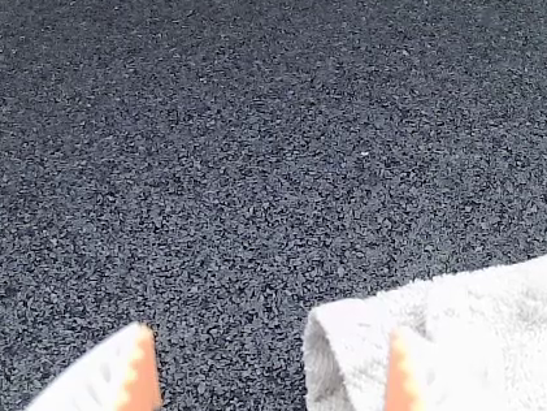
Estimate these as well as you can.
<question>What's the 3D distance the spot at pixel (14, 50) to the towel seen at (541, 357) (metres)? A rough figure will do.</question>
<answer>About 0.24 m, straight-line.</answer>
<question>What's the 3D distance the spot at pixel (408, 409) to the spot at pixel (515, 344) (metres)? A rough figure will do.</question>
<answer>About 0.06 m, straight-line.</answer>
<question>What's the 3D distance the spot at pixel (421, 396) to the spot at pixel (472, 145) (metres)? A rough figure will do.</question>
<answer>About 0.16 m, straight-line.</answer>
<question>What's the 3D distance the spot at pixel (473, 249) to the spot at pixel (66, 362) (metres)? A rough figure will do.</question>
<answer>About 0.13 m, straight-line.</answer>
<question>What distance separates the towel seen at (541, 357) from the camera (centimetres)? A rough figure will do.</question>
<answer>16 cm or so.</answer>
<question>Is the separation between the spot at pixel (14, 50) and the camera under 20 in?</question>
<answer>Yes.</answer>
